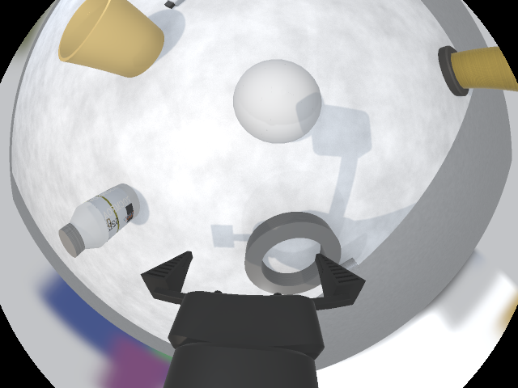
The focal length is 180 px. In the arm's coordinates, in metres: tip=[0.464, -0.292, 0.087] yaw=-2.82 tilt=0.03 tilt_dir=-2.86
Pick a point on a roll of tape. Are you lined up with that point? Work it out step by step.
Roll of tape: at (282, 232)
Going straight down, the gripper lands at: (254, 226)
Gap right in the image: about 0.029 m
Gap up in the image: about 0.007 m (measured parallel to the ground, though from here the point appears below the landing spot)
Image right, in the arm's axes = (cos(yaw), sin(yaw)) = (cos(-2.82), sin(-2.82)) = (-0.949, -0.316)
Image up, in the arm's axes = (-sin(yaw), cos(yaw)) = (0.316, -0.949)
Move = gap right * image right + gap up * image up = 0.029 * (-0.949, -0.316) + 0.007 * (0.316, -0.949) = (-0.025, -0.016) m
Target = tip + move = (0.464, -0.292) + (-0.025, -0.016) = (0.439, -0.308) m
Length of the move = sqrt((-0.025)^2 + (-0.016)^2) = 0.030 m
Lined up (within 0.02 m)? 0.030 >= 0.02, so no
